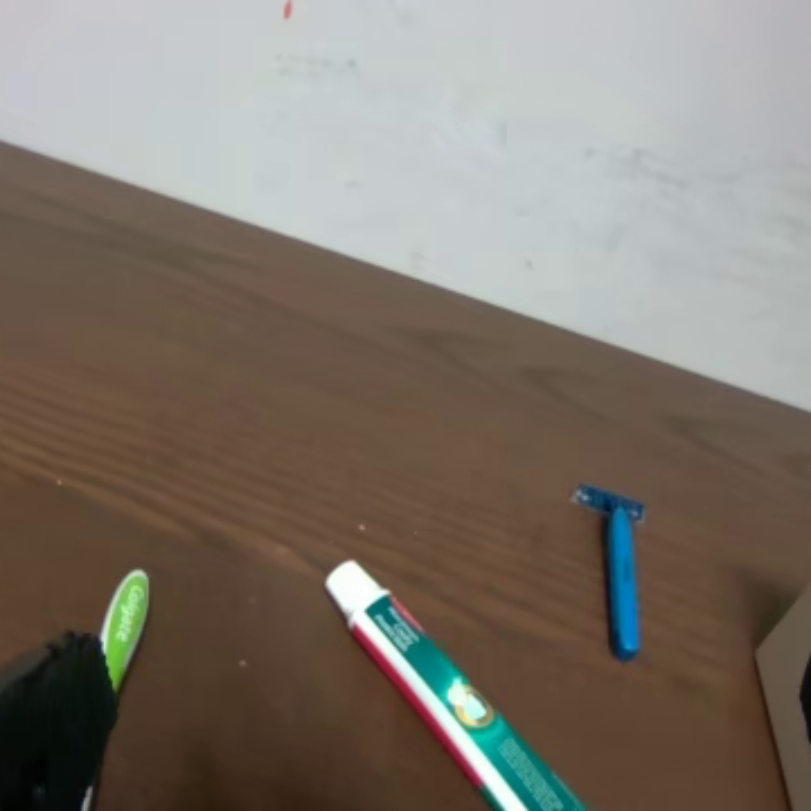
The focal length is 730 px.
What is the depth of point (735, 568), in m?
0.414
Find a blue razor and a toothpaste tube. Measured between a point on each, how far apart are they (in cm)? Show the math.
Blue razor: pixel (622, 508), depth ≈ 40.3 cm
Toothpaste tube: pixel (503, 764), depth ≈ 25.4 cm
Gap in the image plane ≈ 10.4 cm
Depth gap = 40.3 − 25.4 = 14.9 cm
Straight-line distance = √(gap in the image plane² + depth gap²) = √(10.4² + 14.9²) = 18.2 cm
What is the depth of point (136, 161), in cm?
59.8
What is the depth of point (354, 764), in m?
0.253
